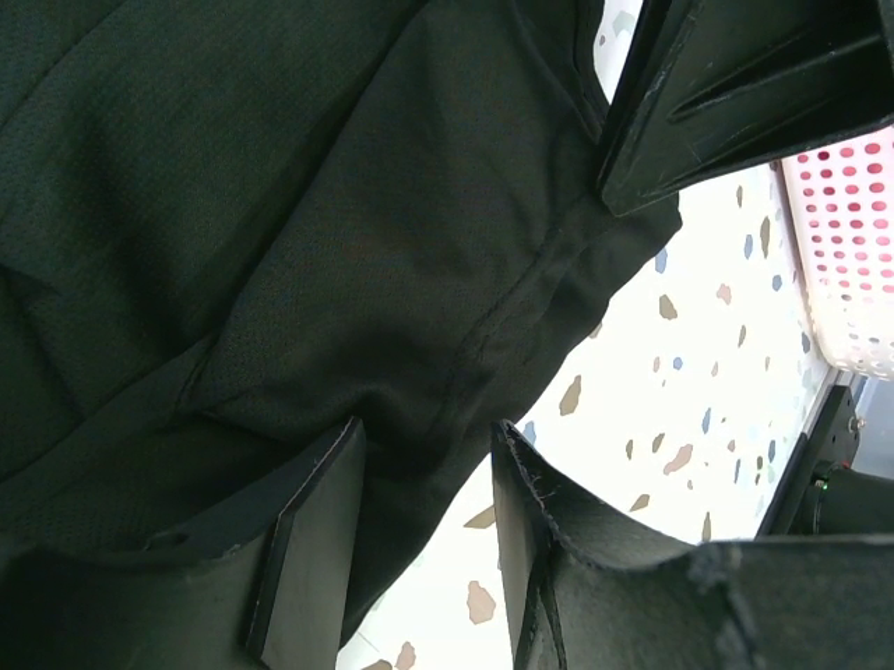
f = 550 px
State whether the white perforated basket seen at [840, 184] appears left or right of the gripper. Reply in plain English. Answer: It's right for the white perforated basket.
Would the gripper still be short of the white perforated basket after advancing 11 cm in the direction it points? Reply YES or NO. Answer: YES.
